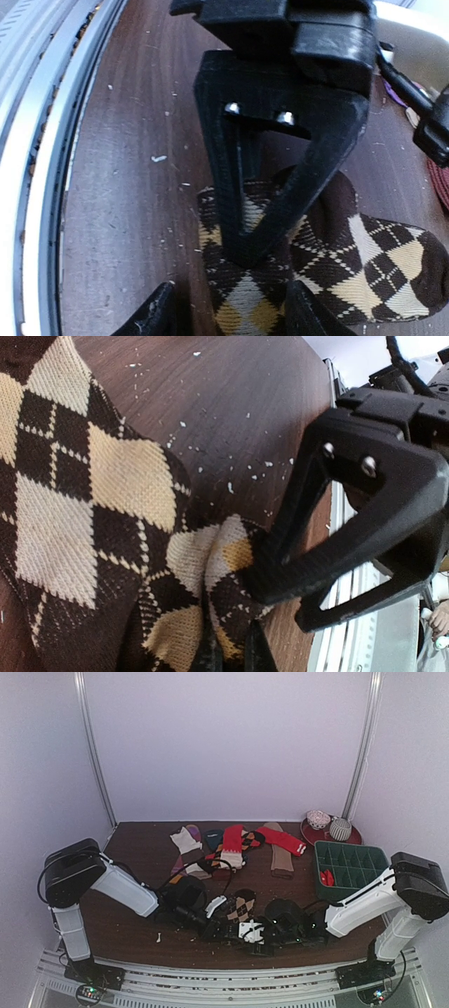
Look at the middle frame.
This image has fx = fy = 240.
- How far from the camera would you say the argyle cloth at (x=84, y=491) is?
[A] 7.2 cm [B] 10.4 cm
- A
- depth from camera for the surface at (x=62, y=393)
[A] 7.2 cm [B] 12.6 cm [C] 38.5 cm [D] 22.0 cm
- A
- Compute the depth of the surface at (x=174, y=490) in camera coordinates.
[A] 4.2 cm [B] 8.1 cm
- B
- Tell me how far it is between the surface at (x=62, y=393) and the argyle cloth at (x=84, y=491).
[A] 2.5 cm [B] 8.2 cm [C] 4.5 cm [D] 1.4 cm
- C
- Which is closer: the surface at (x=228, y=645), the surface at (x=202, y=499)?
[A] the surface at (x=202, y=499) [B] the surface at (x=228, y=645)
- B
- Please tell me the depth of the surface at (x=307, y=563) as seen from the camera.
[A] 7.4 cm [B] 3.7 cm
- A
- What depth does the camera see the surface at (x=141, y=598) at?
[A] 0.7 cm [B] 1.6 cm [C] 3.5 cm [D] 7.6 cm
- D
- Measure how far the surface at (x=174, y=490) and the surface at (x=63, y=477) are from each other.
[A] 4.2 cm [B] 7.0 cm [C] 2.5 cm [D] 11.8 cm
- A
